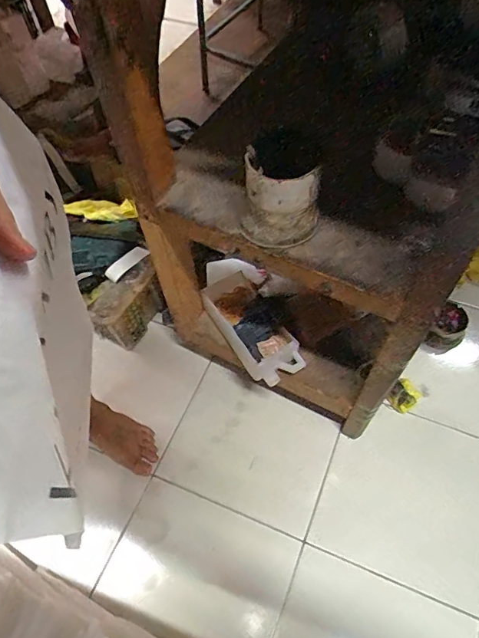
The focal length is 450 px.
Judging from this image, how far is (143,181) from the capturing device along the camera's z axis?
59.1 cm

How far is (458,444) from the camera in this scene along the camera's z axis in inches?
31.92

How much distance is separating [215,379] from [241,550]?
31.8cm

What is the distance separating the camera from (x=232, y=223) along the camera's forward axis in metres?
0.544

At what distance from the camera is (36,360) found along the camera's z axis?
274mm

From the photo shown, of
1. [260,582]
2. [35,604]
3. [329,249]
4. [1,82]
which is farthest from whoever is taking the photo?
[1,82]

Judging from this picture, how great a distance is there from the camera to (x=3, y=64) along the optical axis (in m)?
1.152

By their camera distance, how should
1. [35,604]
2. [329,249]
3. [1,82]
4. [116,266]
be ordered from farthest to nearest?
[1,82] → [116,266] → [35,604] → [329,249]

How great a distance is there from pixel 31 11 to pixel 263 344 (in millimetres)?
1166

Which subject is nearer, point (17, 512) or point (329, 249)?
point (17, 512)

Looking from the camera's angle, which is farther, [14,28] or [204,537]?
[14,28]

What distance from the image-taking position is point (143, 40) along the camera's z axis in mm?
532

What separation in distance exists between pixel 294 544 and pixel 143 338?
508 millimetres

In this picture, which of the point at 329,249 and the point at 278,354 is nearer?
the point at 329,249

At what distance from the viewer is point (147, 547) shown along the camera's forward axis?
772 millimetres

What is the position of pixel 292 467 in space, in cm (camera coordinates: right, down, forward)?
(9.8, 27.2, 80.6)

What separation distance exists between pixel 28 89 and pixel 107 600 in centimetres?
119.3

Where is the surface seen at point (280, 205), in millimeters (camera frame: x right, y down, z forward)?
(45, -123, 487)

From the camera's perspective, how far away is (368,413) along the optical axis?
0.725m

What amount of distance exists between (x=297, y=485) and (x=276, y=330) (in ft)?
0.929

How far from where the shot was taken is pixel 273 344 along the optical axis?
31.26 inches

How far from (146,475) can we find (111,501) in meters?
0.075

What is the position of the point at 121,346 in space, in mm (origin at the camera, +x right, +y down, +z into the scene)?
(-249, 60, 951)
